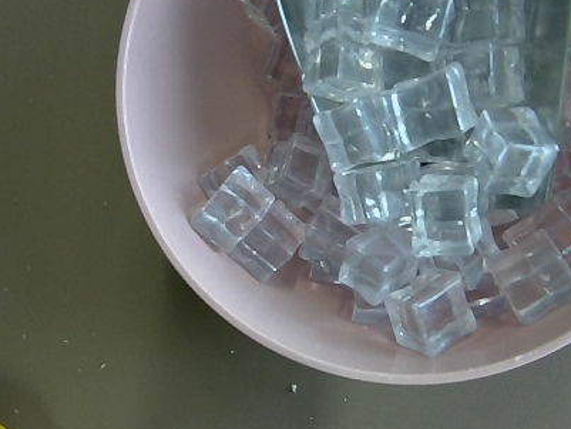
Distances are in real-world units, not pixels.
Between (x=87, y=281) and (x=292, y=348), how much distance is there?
156 mm

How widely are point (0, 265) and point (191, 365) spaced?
0.379ft

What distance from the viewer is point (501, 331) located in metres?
0.238

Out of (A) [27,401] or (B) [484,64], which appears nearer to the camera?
(B) [484,64]

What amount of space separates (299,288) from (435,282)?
64 mm

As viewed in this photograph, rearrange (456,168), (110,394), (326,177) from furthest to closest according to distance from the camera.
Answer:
(110,394) > (326,177) > (456,168)

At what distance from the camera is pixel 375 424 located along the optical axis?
31.4 cm

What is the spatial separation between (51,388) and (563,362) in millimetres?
254

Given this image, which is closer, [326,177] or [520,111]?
[520,111]

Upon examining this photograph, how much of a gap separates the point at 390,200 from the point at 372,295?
0.036 m

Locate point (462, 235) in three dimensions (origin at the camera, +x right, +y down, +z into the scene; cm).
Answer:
(6.0, 0.7, 22.4)

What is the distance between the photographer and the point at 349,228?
25.2 cm

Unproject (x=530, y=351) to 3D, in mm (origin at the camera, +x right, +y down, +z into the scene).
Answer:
(80, 44, 212)

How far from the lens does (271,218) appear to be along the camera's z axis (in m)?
0.264

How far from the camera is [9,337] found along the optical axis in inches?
13.57

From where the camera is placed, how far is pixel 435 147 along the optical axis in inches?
9.22

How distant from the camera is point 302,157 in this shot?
264 millimetres

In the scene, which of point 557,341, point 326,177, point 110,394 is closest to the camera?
point 557,341

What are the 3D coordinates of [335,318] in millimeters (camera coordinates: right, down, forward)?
(20, 42, 265)

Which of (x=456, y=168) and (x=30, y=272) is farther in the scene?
(x=30, y=272)

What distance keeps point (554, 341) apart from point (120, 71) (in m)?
0.173

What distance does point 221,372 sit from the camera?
1.070 ft

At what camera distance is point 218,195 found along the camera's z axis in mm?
255
